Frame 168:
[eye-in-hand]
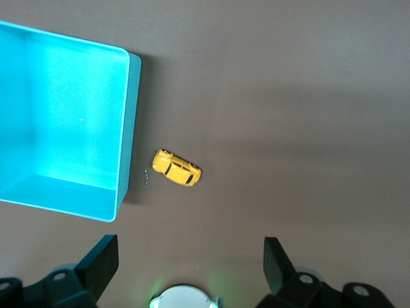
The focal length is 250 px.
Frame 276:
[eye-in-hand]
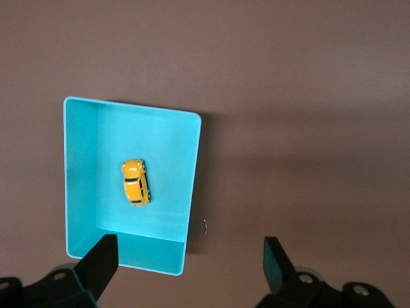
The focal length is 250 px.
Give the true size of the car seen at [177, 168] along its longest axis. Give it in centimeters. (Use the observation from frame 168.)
10.8 centimeters.
